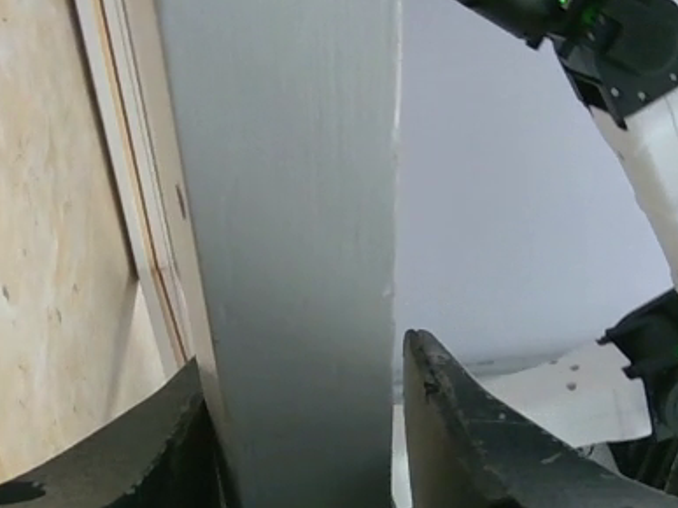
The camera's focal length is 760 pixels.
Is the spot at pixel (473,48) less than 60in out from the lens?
yes

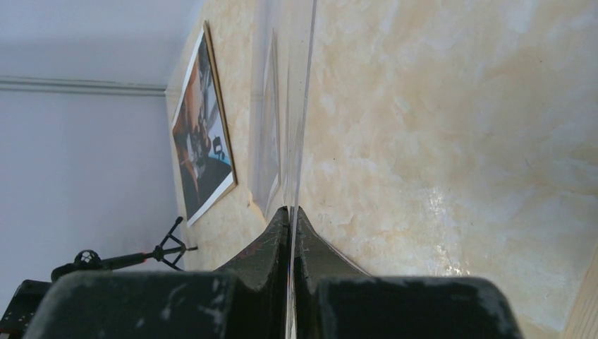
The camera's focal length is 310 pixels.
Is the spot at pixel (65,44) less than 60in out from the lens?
yes

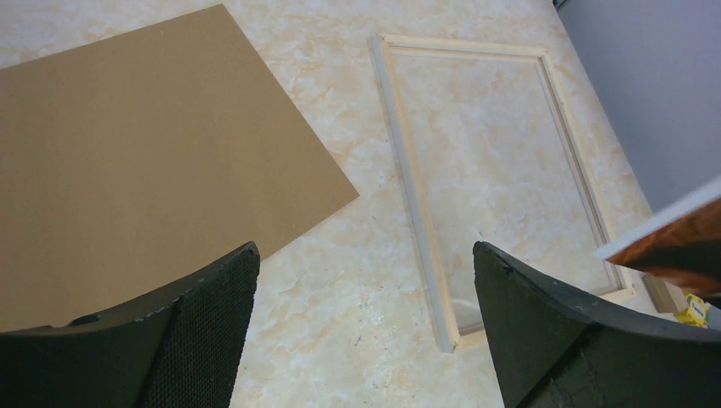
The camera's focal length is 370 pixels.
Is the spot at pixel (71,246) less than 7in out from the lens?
no

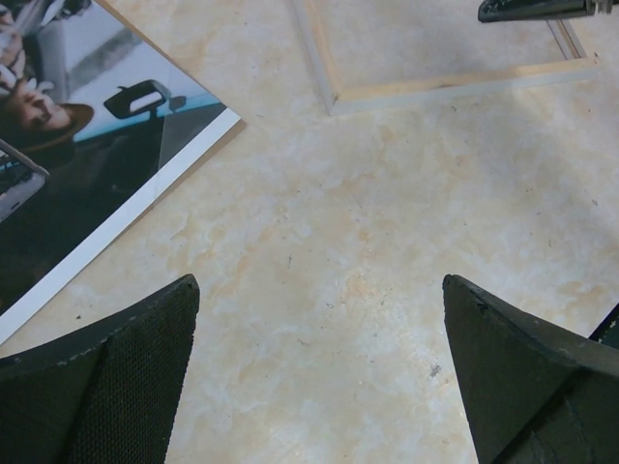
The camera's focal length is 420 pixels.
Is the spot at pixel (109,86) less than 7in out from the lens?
no

